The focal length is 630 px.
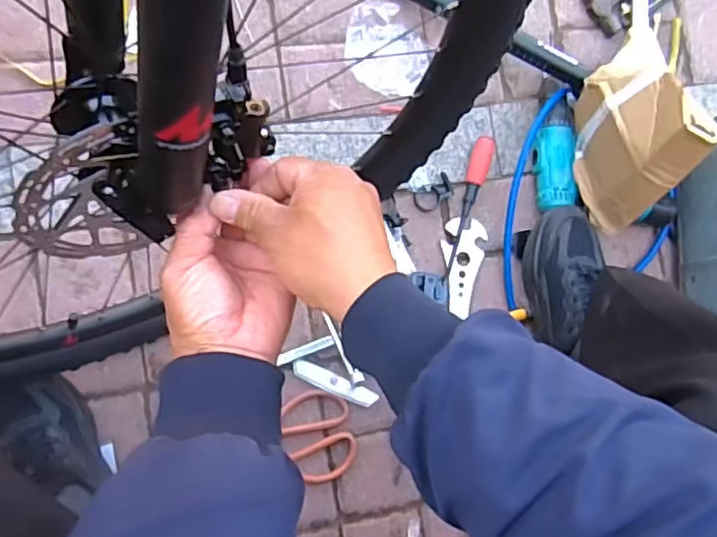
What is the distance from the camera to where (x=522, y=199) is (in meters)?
0.85

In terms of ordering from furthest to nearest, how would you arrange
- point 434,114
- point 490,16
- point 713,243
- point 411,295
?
point 713,243
point 434,114
point 490,16
point 411,295

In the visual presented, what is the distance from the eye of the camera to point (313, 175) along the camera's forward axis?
40.6 cm

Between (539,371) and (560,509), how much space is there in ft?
0.23

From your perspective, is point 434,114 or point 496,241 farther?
point 496,241

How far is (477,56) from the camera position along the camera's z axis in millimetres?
550

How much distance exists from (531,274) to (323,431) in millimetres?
328

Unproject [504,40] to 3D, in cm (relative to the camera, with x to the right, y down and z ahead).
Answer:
(12.5, -19.5, 53.8)

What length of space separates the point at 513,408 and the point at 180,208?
23.1cm

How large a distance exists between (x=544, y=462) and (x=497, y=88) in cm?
65.2

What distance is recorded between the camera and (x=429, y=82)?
0.58 meters

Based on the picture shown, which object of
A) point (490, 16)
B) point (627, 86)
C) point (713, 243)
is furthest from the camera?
point (713, 243)

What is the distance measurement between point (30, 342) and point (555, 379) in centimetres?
50.7

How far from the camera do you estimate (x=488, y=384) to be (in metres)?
0.33

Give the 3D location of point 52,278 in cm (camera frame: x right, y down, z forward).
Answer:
(-34.0, 1.1, 71.5)

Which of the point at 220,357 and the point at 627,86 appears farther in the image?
the point at 627,86

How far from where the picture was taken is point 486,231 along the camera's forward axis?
32.77 inches

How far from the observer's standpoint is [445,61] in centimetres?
55.7

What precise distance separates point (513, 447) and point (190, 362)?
0.670 ft

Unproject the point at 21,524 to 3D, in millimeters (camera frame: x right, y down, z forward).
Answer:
(-223, 170, 426)

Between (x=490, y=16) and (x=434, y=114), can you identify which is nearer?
(x=490, y=16)

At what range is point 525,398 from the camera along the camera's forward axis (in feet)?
1.09

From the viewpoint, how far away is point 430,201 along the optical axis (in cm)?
83.0
